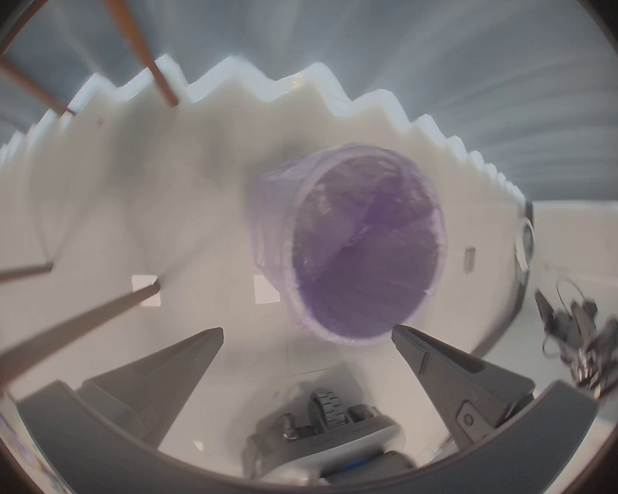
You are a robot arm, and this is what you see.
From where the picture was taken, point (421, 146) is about 54.1 cm away.
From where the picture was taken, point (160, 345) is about 36.3 cm away.
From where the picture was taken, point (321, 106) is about 42.5 cm away.
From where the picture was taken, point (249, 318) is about 42.6 cm away.
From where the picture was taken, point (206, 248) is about 38.2 cm away.
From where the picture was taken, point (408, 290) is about 25.8 cm away.
